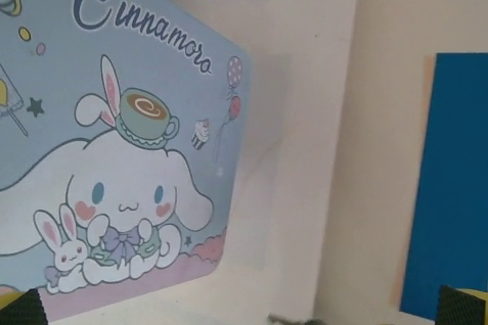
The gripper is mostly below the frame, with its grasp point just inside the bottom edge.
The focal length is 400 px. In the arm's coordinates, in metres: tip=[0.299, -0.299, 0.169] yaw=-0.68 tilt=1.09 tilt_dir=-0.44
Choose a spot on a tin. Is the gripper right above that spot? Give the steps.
Tin: at (160, 49)
Where the gripper would land: (32, 246)
Offset right in the image: about 0.065 m
Offset up in the image: about 0.063 m
Image right, in the arm's axes = (cos(yaw), sin(yaw)) = (cos(-0.68), sin(-0.68)) = (0.778, -0.629)
Image up, in the arm's axes = (-sin(yaw), cos(yaw)) = (0.629, 0.778)
Move = offset right * image right + offset up * image up = 0.065 * (0.778, -0.629) + 0.063 * (0.629, 0.778) = (0.090, 0.008) m
Goal = tip + move = (0.299, -0.299) + (0.090, 0.008) = (0.389, -0.291) m
Length of the move = sqrt(0.090^2 + 0.008^2) = 0.090 m
Lined up (within 0.02 m)? 0.090 >= 0.02, so no
